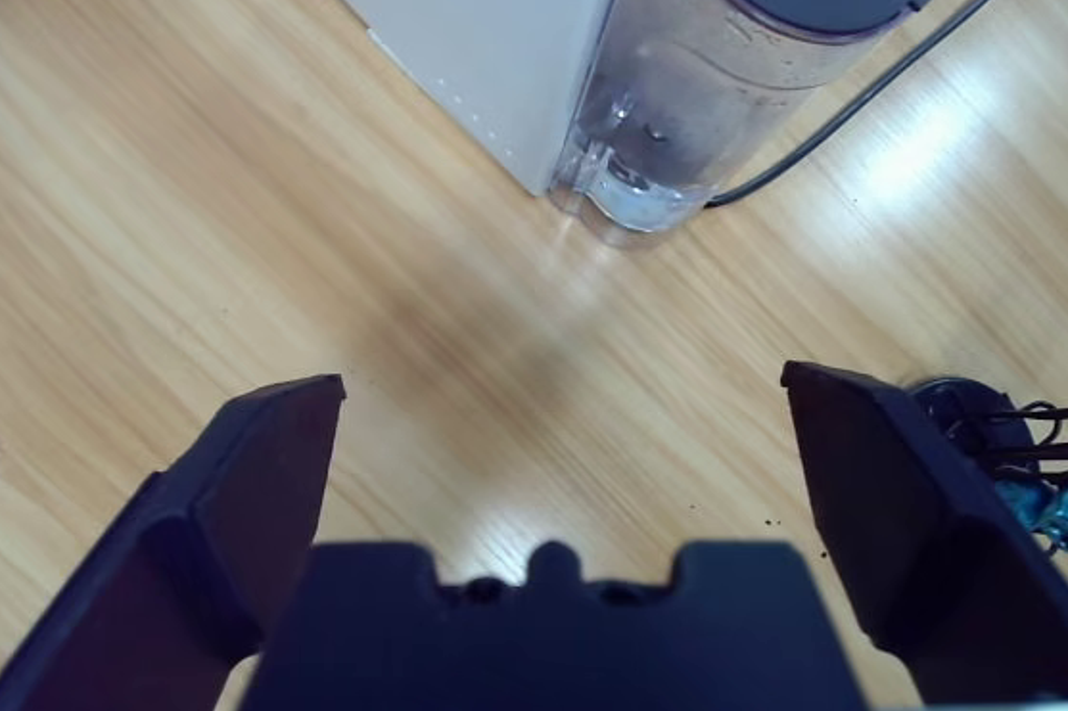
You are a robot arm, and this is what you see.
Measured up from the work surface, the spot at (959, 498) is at 231 millimeters.
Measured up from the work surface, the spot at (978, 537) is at 233 millimeters.
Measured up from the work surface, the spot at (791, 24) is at 166 millimeters.
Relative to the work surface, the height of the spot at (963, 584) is 230 millimeters.
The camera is 294 millimeters above the work surface.
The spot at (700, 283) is 0 millimeters above the work surface.
